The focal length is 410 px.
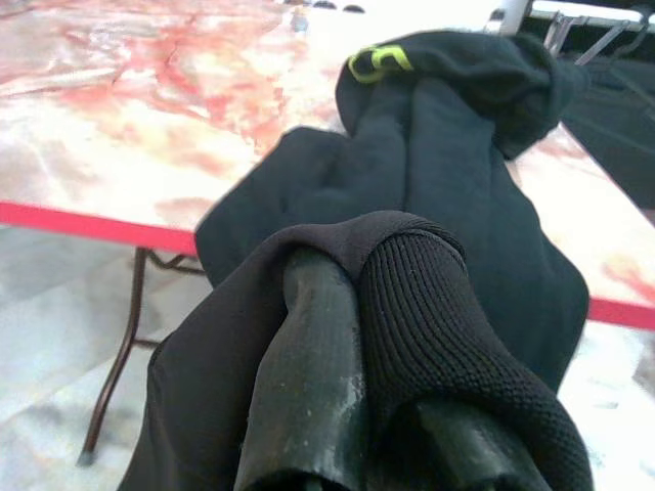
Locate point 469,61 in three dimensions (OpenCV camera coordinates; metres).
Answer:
(0.111, -0.146, 0.324)

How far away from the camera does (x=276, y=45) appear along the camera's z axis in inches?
21.66

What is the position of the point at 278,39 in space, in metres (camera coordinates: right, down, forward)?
(-0.070, -0.291, 0.573)

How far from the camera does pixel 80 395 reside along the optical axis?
0.81m

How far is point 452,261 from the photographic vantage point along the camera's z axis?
3.03 inches

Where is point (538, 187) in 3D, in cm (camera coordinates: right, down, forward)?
(17.0, -4.8, 33.2)

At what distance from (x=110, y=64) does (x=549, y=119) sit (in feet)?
1.42

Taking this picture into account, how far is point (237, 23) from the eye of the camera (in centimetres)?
62.4

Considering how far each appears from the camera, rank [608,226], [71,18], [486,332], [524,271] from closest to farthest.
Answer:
[486,332], [524,271], [608,226], [71,18]

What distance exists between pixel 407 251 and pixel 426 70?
0.985ft

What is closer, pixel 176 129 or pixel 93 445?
pixel 176 129

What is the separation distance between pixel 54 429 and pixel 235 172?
759mm

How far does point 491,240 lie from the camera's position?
0.24 m

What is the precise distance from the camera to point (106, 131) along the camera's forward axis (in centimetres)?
33.1

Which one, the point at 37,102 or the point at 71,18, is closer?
the point at 37,102

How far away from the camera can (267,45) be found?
547 mm

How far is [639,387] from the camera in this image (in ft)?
3.27

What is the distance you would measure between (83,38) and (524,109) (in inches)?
19.83

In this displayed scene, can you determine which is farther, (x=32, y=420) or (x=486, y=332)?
(x=32, y=420)

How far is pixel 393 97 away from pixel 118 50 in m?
0.34

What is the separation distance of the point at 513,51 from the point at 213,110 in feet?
0.85

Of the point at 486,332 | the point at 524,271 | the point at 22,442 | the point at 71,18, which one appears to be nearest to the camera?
the point at 486,332

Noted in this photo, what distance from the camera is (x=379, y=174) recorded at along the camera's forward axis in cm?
26.0
